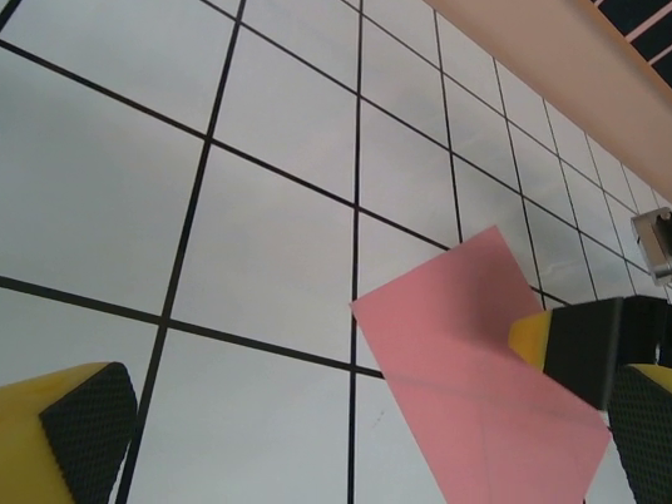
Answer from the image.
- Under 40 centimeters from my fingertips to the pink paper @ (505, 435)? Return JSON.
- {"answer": true}
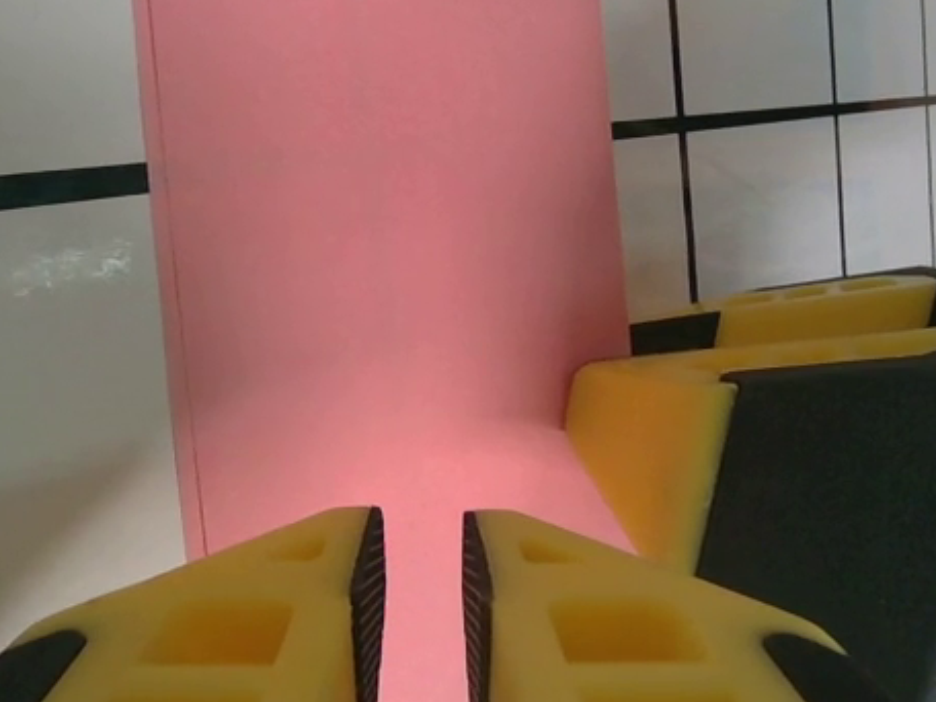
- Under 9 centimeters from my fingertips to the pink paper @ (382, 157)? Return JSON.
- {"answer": true}
